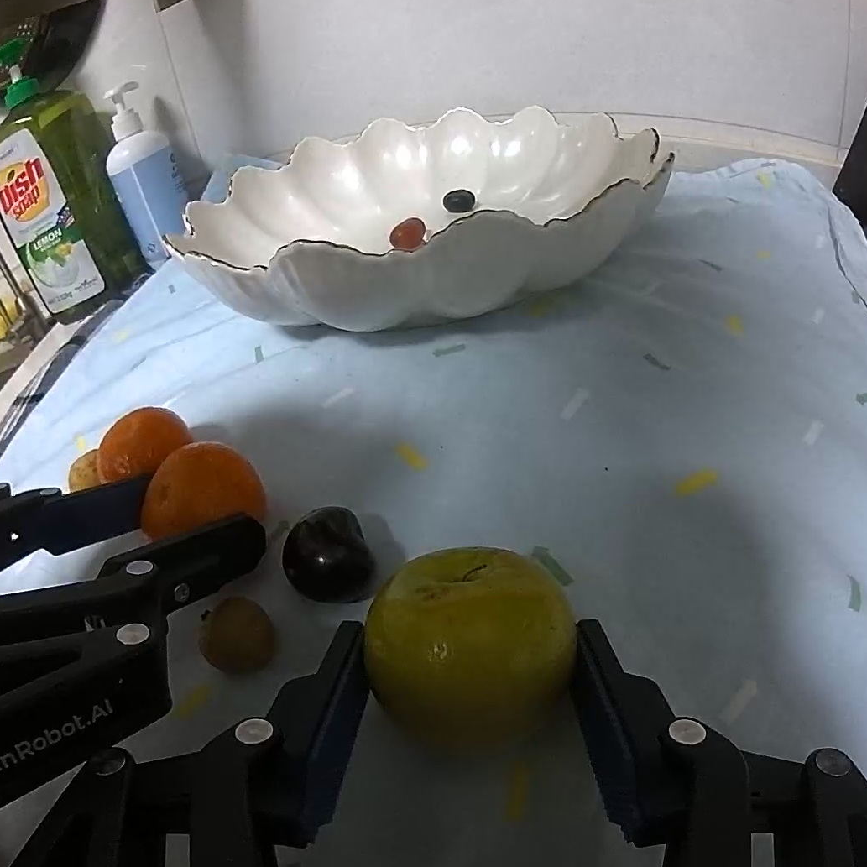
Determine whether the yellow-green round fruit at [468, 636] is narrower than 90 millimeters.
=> yep
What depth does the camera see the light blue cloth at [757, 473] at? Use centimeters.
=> Maybe 15.9 centimeters.
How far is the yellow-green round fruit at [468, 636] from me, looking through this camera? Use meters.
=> Estimated at 0.095 meters.
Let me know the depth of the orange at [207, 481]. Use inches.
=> 5.7 inches from the camera.
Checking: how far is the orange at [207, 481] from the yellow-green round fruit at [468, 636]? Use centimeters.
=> Around 9.9 centimeters.
